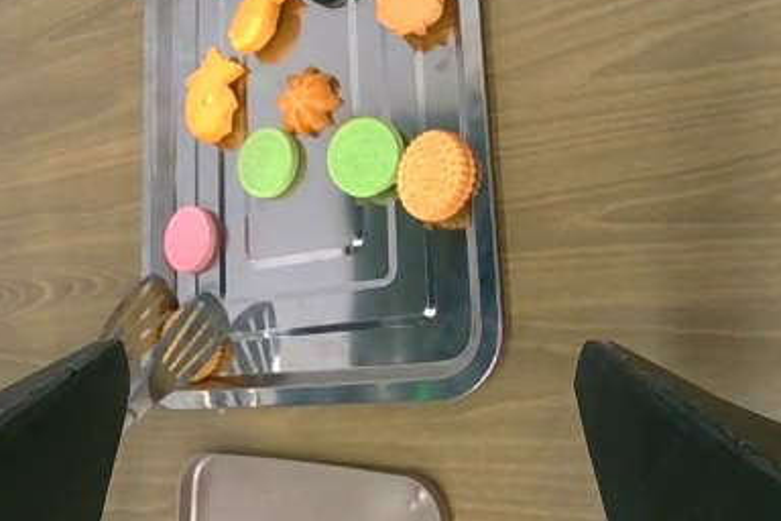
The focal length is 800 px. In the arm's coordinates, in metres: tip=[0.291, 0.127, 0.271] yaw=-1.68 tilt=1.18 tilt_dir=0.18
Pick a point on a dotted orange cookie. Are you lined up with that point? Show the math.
Dotted orange cookie: pixel (438, 176)
Where the gripper would land if lowered straight down: (673, 397)
Error right in the image ≈ -0.101 m
Error up in the image ≈ 0.115 m
Image right, in the arm's axes = (cos(yaw), sin(yaw)) = (cos(-1.68), sin(-1.68)) = (-0.109, -0.994)
Image up, in the arm's axes = (-sin(yaw), cos(yaw)) = (0.994, -0.109)
Move = error right × image right + error up × image up = -0.101 × (-0.109, -0.994) + 0.115 × (0.994, -0.109) = (0.125, 0.088) m
Target = tip + move = (0.291, 0.127) + (0.125, 0.088) = (0.416, 0.215) m
Length of the move = √(0.125² + 0.088²) = 0.153 m
Lined up (within 0.02 m)? 0.153 ≥ 0.02, so no
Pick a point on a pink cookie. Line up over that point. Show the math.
Pink cookie: pixel (194, 230)
Where the gripper would land if lowered straight down: (673, 397)
Error right in the image ≈ -0.288 m
Error up in the image ≈ 0.114 m
Image right, in the arm's axes = (cos(yaw), sin(yaw)) = (cos(-1.68), sin(-1.68)) = (-0.109, -0.994)
Image up, in the arm's axes = (-sin(yaw), cos(yaw)) = (0.994, -0.109)
Move = error right × image right + error up × image up = -0.288 × (-0.109, -0.994) + 0.114 × (0.994, -0.109) = (0.145, 0.274) m
Target = tip + move = (0.291, 0.127) + (0.145, 0.274) = (0.436, 0.401) m
Length of the move = √(0.145² + 0.274²) = 0.310 m
Lined up before moving (within 0.02 m)? 0.310 ≥ 0.02, so no
